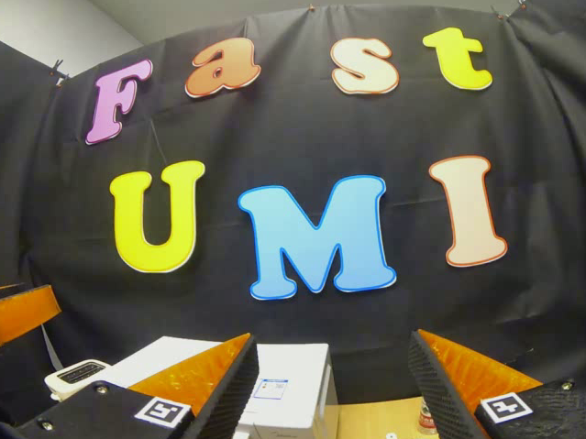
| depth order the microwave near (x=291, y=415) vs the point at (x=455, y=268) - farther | The point at (x=455, y=268) |
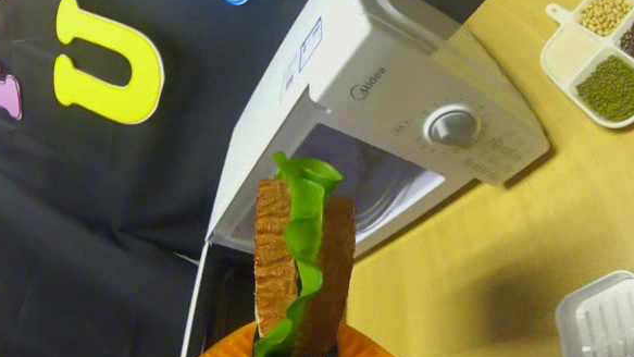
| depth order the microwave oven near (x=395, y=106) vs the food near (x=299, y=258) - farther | The microwave oven |
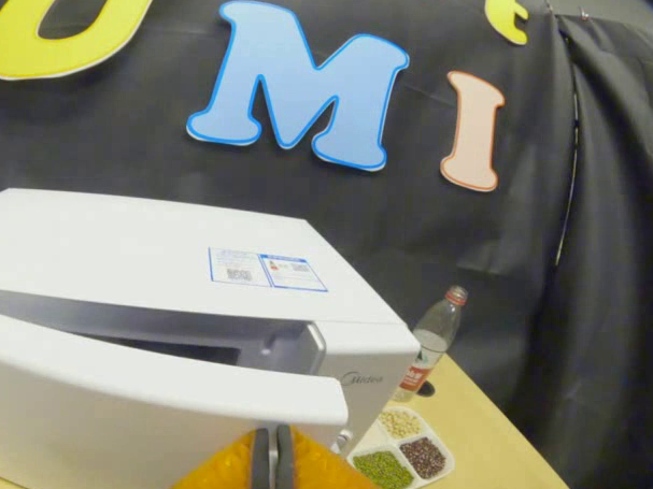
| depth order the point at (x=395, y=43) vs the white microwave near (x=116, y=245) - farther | The point at (x=395, y=43) |
